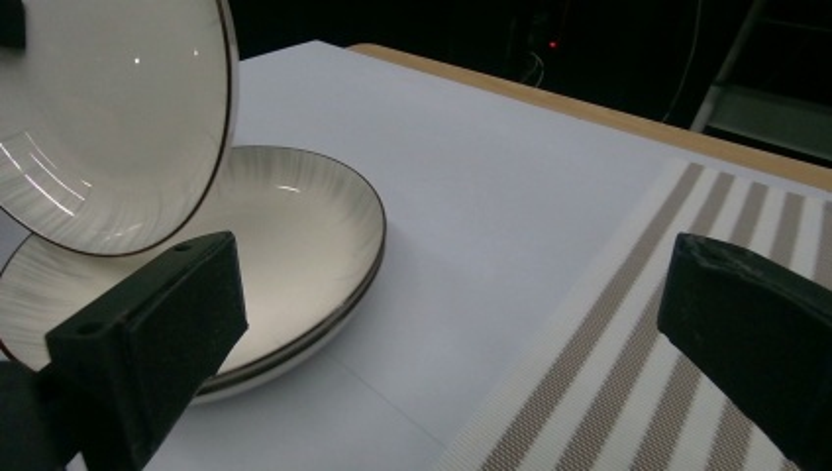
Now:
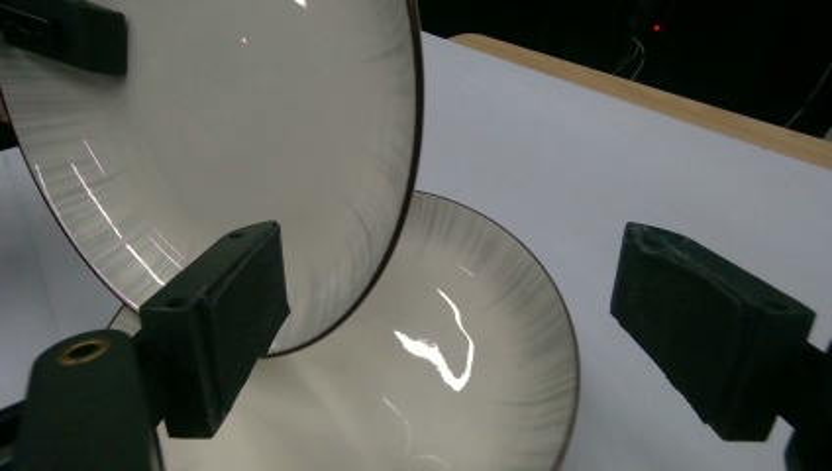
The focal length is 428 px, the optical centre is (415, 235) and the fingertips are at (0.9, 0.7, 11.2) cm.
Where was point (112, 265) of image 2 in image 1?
[22, 203]
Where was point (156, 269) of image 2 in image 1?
[62, 203]
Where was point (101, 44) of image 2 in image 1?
[5, 23]
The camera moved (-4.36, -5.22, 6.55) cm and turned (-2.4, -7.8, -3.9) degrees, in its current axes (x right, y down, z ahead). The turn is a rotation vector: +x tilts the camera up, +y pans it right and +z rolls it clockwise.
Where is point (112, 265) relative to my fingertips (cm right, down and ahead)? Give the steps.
Match in image 1: (22, 203)
Lens distortion: small
Without the rotation = (22, 203) rotated by (2.4, 7.8, 3.9) degrees = (120, 167)
Disparity in y = 167 − 265 = -98 px
Pixels from centre = 167 − 235 = -68 px
Depth = (focal length × move down − pixels from centre × move ahead) / disparity = (428 × (-5.22) − (-68) × 6.55) / (-98) = (-2234.16 − (-445.4)) / (-98) = -1788.76 / (-98) = 18.3 cm
Right of the camera = (x − centre x) × depth / focal length = (112 − 415) × 18.3 / 428 = -13.0 cm
Down from the camera = (y − centre y) × depth / focal length = (265 − 235) × 18.3 / 428 = 1.3 cm
From the fingertips = (right, down, depth) − fingertips = (-13.0, 1.3, 18.3) − (0.9, 0.7, 11.2) = (-13.9, 0.6, 7.1) cm
Between the fingers? no
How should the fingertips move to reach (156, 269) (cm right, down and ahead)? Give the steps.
Match in image 1: (62, 203)
Lens distortion: small
Without the rotation = (62, 203) rotated by (2.4, 7.8, 3.9) degrees = (152, 169)
Disparity in y = 169 − 269 = -100 px
Pixels from centre = 169 − 235 = -66 px
Depth = (focal length × move down − pixels from centre × move ahead) / disparity = (428 × (-5.22) − (-66) × 6.55) / (-100) = (-2234.16 − (-432.3)) / (-100) = -1801.86 / (-100) = 18.0 cm
Right of the camera = (x − centre x) × depth / focal length = (156 − 415) × 18.0 / 428 = -10.9 cm
Down from the camera = (y − centre y) × depth / focal length = (269 − 235) × 18.0 / 428 = 1.4 cm
From the fingertips = (right, down, depth) − fingertips = (-10.9, 1.4, 18.0) − (0.9, 0.7, 11.2) = (-11.8, 0.7, 6.8) cm
Between the fingers? no
